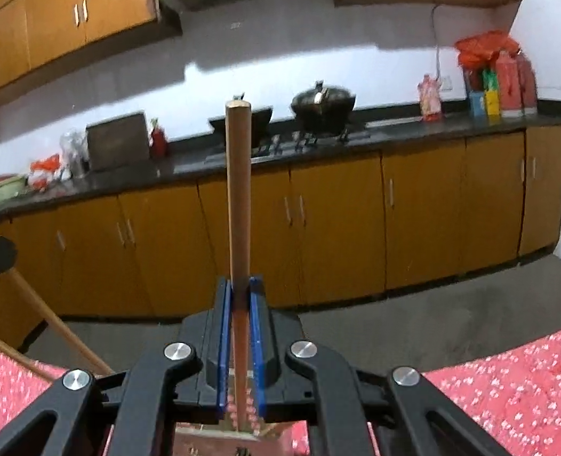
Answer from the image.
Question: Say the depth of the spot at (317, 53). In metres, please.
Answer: Estimated at 1.620 metres.

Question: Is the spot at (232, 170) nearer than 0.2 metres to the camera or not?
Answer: Yes

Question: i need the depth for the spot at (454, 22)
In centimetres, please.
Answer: Approximately 151.8 centimetres.

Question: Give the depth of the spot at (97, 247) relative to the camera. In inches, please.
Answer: I'd estimate 55.8 inches.

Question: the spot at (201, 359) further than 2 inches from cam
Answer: Yes

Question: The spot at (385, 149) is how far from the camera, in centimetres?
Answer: About 125.5 centimetres.

